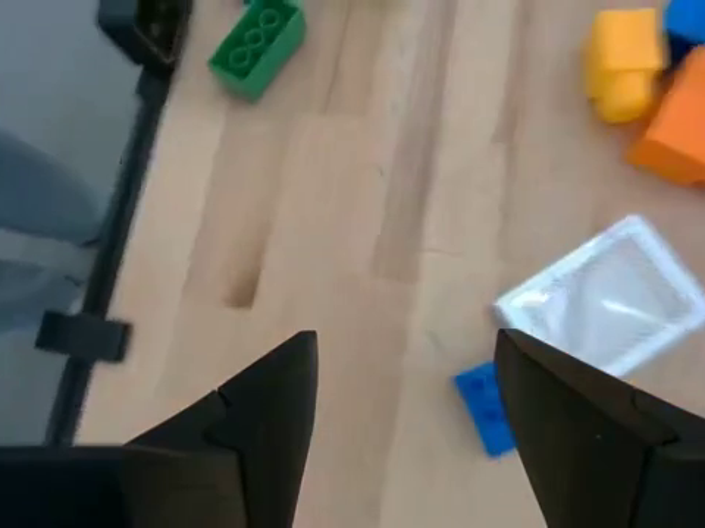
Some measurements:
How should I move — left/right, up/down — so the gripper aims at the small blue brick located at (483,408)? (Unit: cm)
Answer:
right by 5.3, down by 9.7
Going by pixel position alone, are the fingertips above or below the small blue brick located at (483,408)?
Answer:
above
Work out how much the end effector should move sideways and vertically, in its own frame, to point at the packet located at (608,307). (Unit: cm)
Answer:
right by 12.0, down by 5.1
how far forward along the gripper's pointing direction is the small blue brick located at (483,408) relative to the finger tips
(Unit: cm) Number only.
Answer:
10.5
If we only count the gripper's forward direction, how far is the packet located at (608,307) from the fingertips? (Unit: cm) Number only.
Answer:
12.8
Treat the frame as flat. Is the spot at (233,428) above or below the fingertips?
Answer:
below
